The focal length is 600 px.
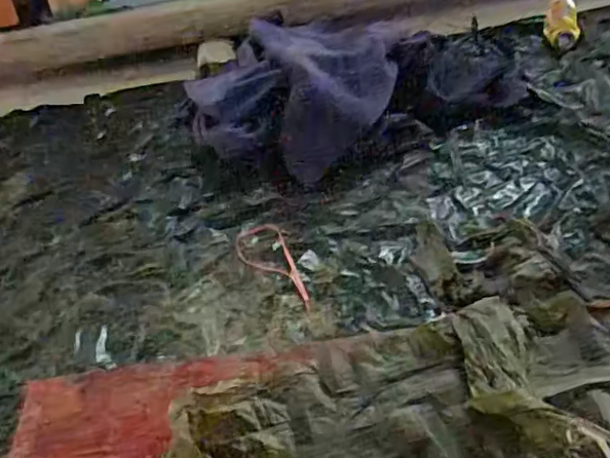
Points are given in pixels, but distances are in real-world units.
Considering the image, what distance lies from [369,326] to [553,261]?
0.335 meters

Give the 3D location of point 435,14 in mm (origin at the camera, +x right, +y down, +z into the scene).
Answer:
(363, -594, 1655)

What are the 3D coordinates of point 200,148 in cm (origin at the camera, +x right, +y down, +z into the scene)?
(-23.9, -18.5, 136.8)

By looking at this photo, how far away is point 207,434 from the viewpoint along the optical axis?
507 mm

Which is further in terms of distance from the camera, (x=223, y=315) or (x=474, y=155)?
(x=474, y=155)

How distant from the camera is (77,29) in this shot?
171.7 cm

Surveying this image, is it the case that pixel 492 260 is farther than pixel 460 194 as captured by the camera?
No

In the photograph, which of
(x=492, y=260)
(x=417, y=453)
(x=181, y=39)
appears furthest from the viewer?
(x=181, y=39)

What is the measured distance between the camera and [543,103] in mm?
1327

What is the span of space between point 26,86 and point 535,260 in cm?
148.7

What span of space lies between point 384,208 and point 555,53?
2.249 feet

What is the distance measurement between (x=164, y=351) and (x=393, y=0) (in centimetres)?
115.7

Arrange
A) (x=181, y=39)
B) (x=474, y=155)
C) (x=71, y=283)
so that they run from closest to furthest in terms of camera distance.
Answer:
(x=71, y=283) < (x=474, y=155) < (x=181, y=39)

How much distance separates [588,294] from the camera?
3.287 ft

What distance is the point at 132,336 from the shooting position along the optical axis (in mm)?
1063

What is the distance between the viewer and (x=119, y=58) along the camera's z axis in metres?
1.760

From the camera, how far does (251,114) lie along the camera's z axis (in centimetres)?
134.8

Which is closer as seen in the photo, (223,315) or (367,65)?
(223,315)

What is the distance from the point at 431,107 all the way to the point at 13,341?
3.287ft

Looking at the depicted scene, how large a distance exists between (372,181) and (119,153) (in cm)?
62.7

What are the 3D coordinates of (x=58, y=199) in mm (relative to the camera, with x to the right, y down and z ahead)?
(-564, -67, 1363)

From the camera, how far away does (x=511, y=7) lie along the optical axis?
1635mm

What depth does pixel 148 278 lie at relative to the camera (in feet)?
3.789
